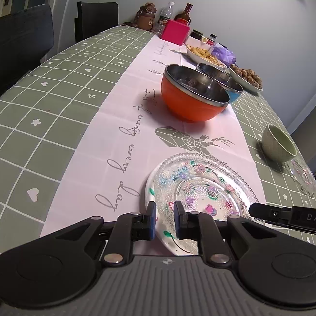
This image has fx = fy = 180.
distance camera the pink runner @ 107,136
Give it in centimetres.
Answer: About 23.3 centimetres
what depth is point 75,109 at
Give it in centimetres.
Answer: About 24.4 centimetres
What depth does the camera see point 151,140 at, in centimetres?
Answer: About 25.5 centimetres
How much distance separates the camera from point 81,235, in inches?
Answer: About 3.1 inches
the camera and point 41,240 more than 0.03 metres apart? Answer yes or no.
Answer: Yes
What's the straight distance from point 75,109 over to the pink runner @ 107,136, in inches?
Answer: About 2.8 inches
